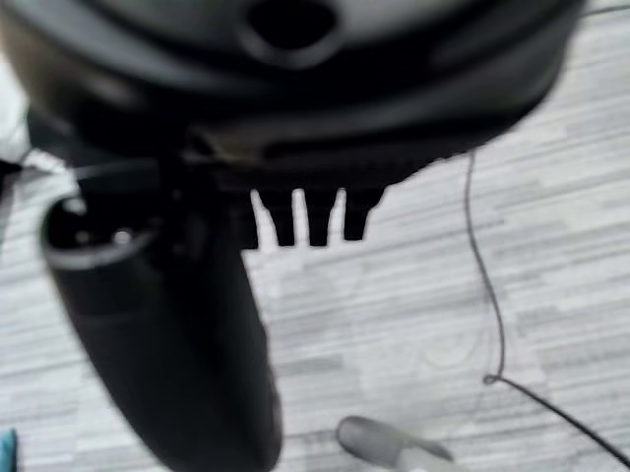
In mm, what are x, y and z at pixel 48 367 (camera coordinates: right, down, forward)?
(-684, 312, 766)

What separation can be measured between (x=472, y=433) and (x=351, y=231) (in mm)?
583

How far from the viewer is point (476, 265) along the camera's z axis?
2.040 feet

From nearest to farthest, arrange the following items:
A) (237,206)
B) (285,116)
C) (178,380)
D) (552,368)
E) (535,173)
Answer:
(285,116), (178,380), (237,206), (552,368), (535,173)

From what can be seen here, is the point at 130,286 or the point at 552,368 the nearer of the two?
the point at 130,286

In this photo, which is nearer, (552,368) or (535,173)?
(552,368)

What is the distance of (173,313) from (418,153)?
6.5cm

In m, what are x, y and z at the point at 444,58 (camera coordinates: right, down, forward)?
(0.020, -0.029, 0.046)

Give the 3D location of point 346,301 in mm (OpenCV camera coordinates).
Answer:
(71, 121, 656)

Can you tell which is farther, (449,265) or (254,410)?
(449,265)

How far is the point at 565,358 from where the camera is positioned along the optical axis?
1.755ft

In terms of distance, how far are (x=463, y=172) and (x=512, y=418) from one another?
0.504 m

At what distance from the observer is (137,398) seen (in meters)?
0.075

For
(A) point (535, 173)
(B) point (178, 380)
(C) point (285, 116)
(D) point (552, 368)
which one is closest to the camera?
(C) point (285, 116)

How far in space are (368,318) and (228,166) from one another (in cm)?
61.0

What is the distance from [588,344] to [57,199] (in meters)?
0.747

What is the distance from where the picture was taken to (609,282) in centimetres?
55.2

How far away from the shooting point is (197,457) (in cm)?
9.0

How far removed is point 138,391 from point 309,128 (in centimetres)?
7.4

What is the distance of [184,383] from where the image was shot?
75 millimetres

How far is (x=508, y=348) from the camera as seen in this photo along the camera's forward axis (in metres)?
0.560

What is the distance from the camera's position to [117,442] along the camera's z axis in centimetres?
65.9

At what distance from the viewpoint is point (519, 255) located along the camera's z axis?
1.986 feet
